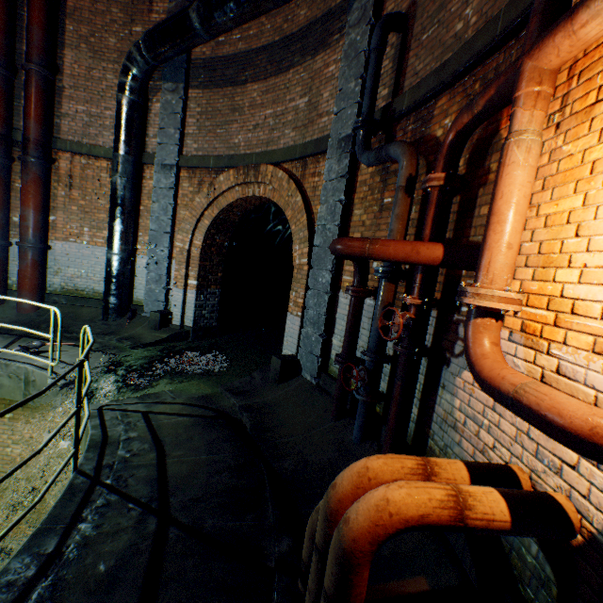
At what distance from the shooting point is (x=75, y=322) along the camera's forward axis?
8.02 metres

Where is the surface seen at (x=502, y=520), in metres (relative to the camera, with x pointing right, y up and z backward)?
(1.02, -1.11, -1.52)

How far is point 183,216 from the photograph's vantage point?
830 cm

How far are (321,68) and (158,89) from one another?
4.94 m

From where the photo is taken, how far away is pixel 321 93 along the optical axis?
589cm

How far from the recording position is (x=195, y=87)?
792 centimetres

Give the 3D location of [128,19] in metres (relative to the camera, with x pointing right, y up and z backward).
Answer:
(-4.60, 7.50, -8.02)

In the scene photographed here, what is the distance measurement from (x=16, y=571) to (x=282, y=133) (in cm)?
746

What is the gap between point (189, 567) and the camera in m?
2.40

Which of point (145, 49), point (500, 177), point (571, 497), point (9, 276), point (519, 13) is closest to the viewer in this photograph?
point (571, 497)

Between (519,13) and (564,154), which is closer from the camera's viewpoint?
(564,154)

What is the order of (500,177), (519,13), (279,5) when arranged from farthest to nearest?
(279,5) → (519,13) → (500,177)

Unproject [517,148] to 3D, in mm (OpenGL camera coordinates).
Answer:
(1338, 947, -1865)

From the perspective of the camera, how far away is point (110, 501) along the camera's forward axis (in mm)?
2895

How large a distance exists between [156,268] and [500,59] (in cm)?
824

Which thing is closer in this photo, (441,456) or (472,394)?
(472,394)

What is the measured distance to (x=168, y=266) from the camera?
329 inches

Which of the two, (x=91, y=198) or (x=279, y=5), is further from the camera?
(x=91, y=198)

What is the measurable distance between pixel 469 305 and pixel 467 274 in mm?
890

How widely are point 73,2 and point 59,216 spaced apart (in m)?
5.51

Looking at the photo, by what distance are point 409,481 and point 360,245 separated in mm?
2062

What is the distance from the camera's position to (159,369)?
6.66 meters

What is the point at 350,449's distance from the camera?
3756mm
